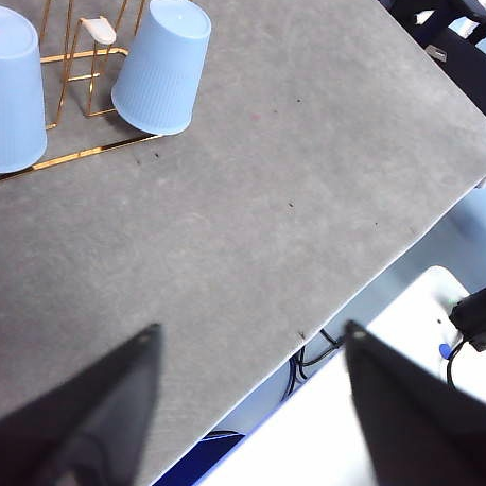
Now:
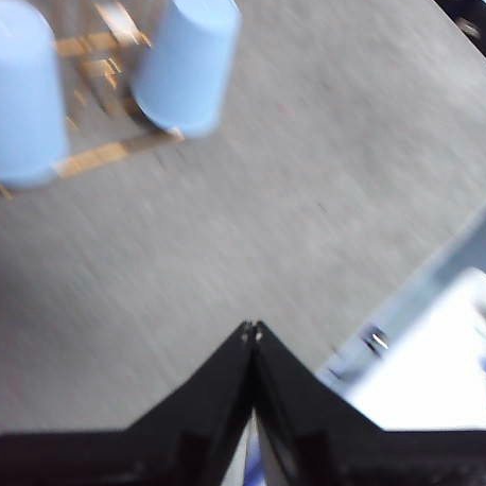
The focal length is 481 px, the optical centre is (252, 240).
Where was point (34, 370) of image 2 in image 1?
[11, 347]
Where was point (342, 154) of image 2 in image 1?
[310, 159]
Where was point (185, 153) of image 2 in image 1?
[161, 154]
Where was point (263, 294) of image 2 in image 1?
[234, 283]
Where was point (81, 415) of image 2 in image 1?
hidden
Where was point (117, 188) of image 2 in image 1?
[95, 183]
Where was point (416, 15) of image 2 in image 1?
[382, 36]
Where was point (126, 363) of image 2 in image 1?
[101, 343]
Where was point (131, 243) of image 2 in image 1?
[107, 234]
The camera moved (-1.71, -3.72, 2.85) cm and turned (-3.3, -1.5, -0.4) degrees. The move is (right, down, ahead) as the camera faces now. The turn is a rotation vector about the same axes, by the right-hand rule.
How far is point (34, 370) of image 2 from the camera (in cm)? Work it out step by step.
In image 1: (11, 347)
Lens distortion: small
Without the rotation = (11, 347) rotated by (3.3, 1.5, 0.4) degrees = (28, 316)
Disparity in y = 316 − 370 = -54 px
Pixels from centre = 316 − 240 = 76 px
Depth = (focal length × move down − pixels from centre × move ahead) / disparity = (481 × (-3.72) − 76 × 2.85) / (-54) = (-1789.32 − 216.6) / (-54) = -2005.92 / (-54) = 37.1 cm
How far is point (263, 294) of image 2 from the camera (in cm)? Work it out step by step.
In image 1: (234, 283)
Lens distortion: small
Without the rotation = (234, 283) rotated by (3.3, 1.5, 0.4) degrees = (246, 255)
Disparity in y = 255 − 294 = -39 px
Pixels from centre = 255 − 240 = 15 px
Depth = (focal length × move down − pixels from centre × move ahead) / disparity = (481 × (-3.72) − 15 × 2.85) / (-39) = (-1789.32 − 42.75) / (-39) = -1832.07 / (-39) = 47.0 cm
